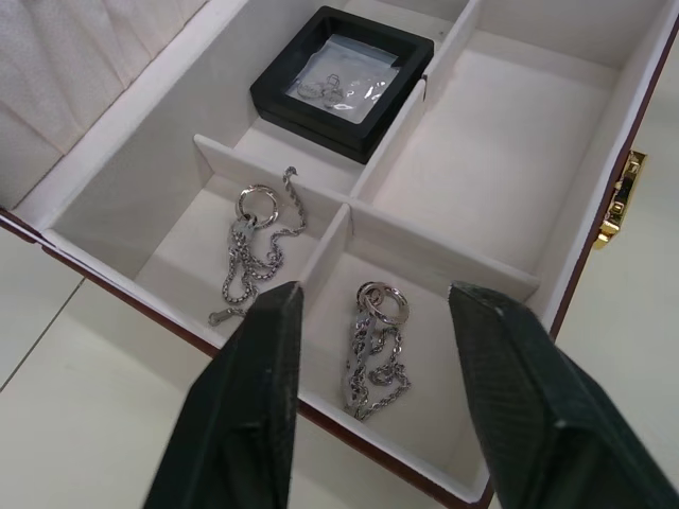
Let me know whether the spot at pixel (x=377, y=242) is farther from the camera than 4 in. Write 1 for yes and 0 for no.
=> 1
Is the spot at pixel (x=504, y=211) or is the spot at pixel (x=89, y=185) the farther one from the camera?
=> I think the spot at pixel (x=504, y=211).
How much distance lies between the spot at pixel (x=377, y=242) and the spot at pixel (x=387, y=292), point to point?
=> It's about 1 in.
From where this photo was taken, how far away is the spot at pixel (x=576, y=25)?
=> It's roughly 8 in from the lens.
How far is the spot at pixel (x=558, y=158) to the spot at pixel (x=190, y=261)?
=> Looks like 7 in.
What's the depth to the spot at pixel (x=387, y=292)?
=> 7 in, roughly.
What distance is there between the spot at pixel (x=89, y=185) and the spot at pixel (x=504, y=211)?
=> That's roughly 7 in.
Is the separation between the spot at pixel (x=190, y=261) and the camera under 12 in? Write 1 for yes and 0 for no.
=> 1
